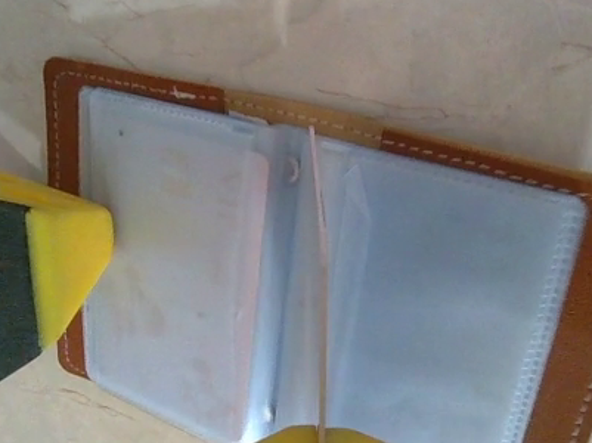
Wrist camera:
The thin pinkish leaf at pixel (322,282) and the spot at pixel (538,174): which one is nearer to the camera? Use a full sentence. In this photo, of the thin pinkish leaf at pixel (322,282) and the spot at pixel (538,174), the one closer to the camera is the spot at pixel (538,174).
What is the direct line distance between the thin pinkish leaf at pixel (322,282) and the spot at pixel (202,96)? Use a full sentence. The spot at pixel (202,96) lies at a distance from the thin pinkish leaf at pixel (322,282) of about 2.2 inches.
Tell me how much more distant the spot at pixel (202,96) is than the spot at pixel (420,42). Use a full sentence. The depth of the spot at pixel (202,96) minus the depth of the spot at pixel (420,42) comes out to 1.0 inches.
